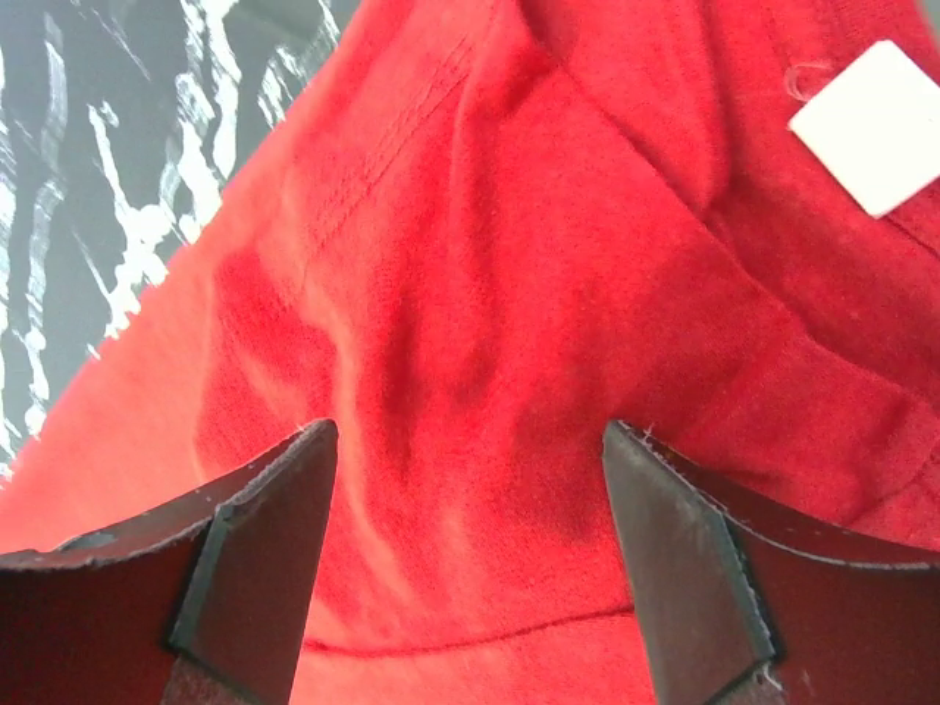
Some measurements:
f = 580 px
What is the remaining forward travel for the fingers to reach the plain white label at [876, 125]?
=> 2.7 centimeters
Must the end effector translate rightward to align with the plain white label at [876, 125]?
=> yes
